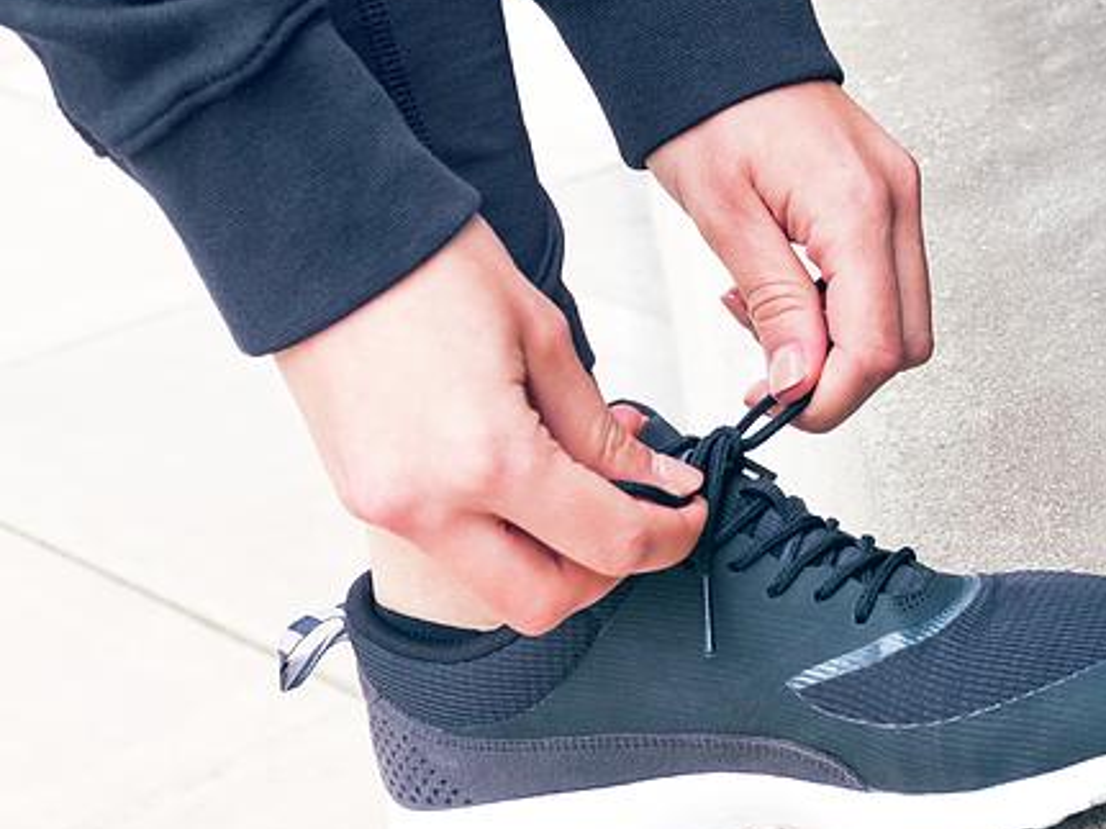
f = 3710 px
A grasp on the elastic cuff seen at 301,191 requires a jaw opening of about three inches.
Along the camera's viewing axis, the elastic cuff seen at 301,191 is thirty-eight inches out.
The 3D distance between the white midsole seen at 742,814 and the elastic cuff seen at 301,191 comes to twelve inches.
